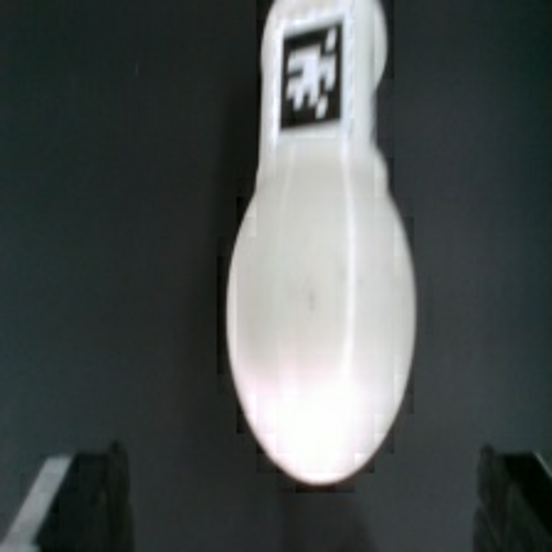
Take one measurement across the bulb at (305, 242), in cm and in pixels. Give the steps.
True size ~ 4.7 cm
Endpoints: (237, 242), (405, 242)
Apparent size = 405 - 237 = 168 px
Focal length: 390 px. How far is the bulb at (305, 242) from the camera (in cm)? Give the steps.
Depth = focal length * true size / apparent size = 390 * 4.7 / 168 = 10.9 cm
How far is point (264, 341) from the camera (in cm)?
10.5
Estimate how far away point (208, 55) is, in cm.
16.7
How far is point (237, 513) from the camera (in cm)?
14.9
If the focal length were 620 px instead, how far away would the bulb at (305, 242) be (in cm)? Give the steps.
Depth = focal length * true size / apparent size = 620 * 4.7 / 168 = 17.3 cm
